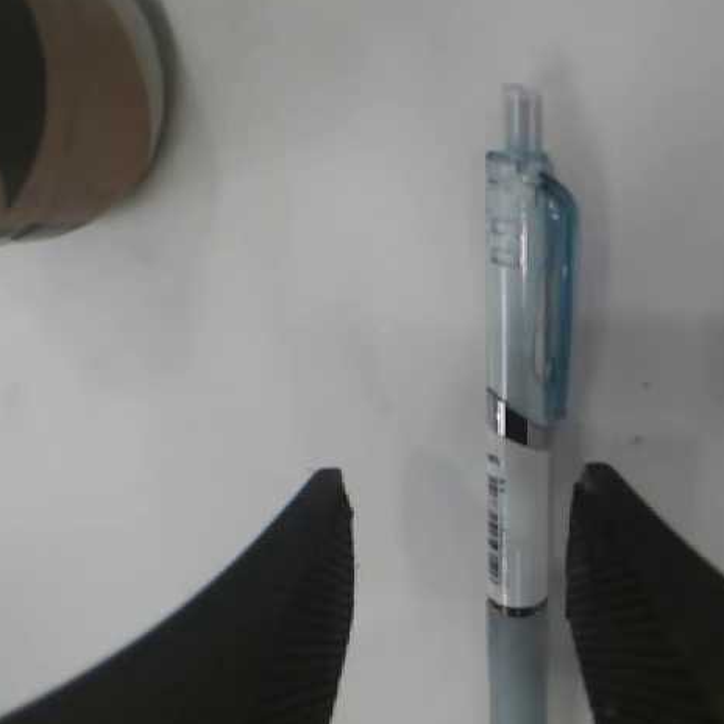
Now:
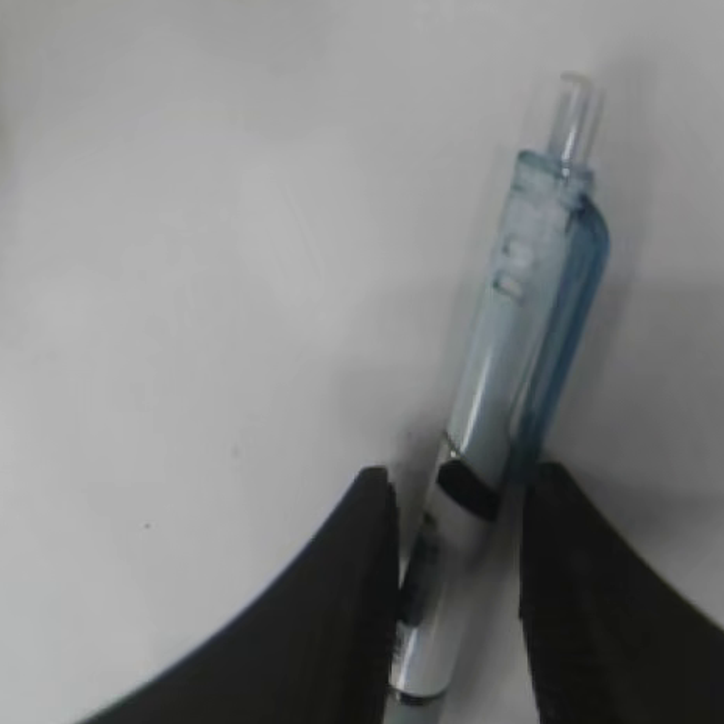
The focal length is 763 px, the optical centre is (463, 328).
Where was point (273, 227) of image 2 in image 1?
[425, 227]
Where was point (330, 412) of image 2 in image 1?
[466, 377]
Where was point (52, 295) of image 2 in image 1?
[248, 282]
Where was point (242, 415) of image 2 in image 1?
[395, 380]
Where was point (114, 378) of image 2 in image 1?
[294, 349]
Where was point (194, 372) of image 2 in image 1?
[357, 344]
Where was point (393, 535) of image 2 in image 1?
on the gripper
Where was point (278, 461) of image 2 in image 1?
[422, 417]
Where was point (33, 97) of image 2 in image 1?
[242, 127]
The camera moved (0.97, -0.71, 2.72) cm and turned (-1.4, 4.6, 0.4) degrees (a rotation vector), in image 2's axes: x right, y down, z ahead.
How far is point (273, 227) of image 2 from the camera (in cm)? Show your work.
Same point in image 1: (425, 227)
Lens distortion: small
With the camera's turn undone = (425, 227) rotated by (1.4, -4.6, -0.4) degrees = (362, 208)
Parallax in x = 362 − 273 = 89 px
Pixels from centre = 362 − 463 = -101 px
Depth = (focal length × move right − pixels from centre × move ahead) ÷ parallax = (763 × 0.97 − (-101) × 2.72) ÷ 89 = (740.11 − (-274.72)) ÷ 89 = 1014.83 ÷ 89 = 11.4 cm
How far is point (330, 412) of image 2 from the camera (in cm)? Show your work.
Same point in image 1: (466, 377)
Lens distortion: small
With the camera's turn undone = (466, 377) rotated by (1.4, -4.6, -0.4) degrees = (405, 359)
Parallax in x = 405 − 330 = 75 px
Pixels from centre = 405 − 463 = -58 px
Depth = (focal length × move right − pixels from centre × move ahead) ÷ parallax = (763 × 0.97 − (-58) × 2.72) ÷ 75 = (740.11 − (-157.76)) ÷ 75 = 897.87 ÷ 75 = 12.0 cm
